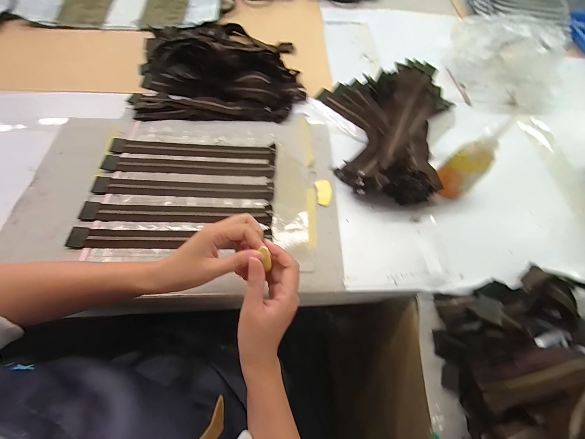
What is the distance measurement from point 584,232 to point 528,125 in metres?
0.257

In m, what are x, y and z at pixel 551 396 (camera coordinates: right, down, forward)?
(0.285, 0.195, 0.280)

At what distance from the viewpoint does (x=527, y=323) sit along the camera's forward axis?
1.180 feet

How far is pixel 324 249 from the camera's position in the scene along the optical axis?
429 mm

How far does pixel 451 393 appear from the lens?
0.362 m

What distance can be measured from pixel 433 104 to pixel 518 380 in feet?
1.642

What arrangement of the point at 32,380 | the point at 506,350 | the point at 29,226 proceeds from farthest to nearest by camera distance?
1. the point at 29,226
2. the point at 506,350
3. the point at 32,380

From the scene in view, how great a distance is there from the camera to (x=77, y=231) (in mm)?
402

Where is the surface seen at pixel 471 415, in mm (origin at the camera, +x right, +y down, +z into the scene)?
(235, 256, 332)

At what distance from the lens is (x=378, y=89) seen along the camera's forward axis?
580mm

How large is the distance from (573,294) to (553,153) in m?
0.339

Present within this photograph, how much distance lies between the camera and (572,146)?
0.563m

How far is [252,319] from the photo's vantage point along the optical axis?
0.281m

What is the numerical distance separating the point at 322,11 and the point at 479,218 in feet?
2.315

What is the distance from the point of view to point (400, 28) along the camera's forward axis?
77.4cm

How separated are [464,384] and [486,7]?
1040mm

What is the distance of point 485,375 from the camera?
318 millimetres

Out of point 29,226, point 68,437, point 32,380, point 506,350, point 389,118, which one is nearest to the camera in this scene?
point 68,437

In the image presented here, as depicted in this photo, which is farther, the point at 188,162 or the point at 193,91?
the point at 193,91

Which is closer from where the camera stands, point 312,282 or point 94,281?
point 94,281

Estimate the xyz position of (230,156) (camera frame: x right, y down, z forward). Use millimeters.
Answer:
(-124, -125, 504)

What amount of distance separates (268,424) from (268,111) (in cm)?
53.9

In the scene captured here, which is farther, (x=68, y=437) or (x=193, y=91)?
(x=193, y=91)
